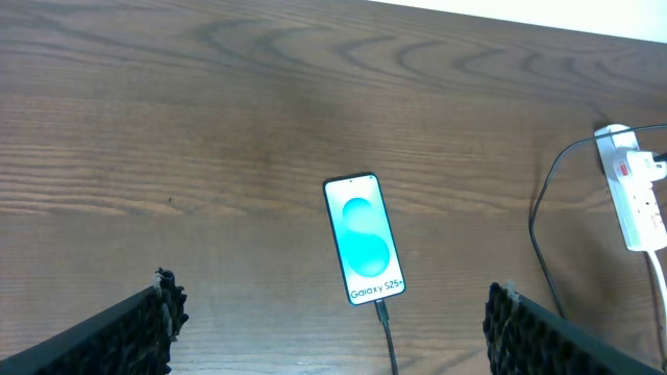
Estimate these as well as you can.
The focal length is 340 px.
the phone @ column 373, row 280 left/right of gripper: right
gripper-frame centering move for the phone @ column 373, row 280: 0.046 metres right and 0.213 metres down
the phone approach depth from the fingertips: 0.252 metres
